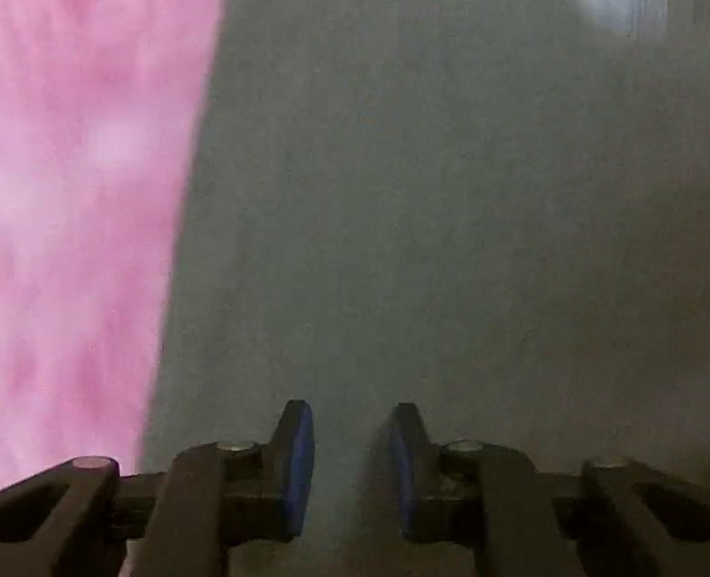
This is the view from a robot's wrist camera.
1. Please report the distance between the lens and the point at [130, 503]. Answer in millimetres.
88 millimetres.
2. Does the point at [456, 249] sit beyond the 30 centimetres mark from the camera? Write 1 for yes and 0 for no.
0
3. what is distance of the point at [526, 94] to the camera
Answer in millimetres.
158 millimetres.
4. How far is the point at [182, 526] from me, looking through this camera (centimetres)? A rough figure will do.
8 centimetres.
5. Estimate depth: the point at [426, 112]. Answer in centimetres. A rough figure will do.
16 centimetres.
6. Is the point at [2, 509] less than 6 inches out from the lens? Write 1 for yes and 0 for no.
1
